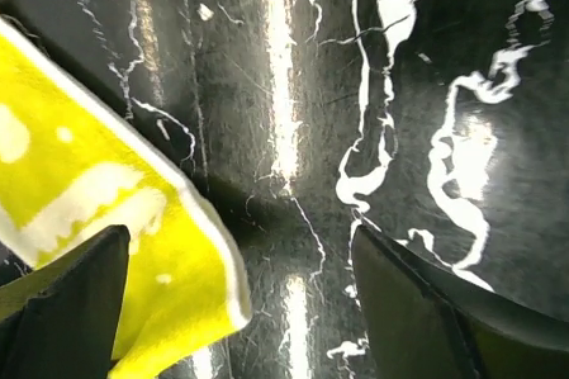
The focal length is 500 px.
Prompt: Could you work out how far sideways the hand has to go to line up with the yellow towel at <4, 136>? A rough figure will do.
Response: left 13 cm

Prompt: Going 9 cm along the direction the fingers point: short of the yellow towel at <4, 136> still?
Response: yep

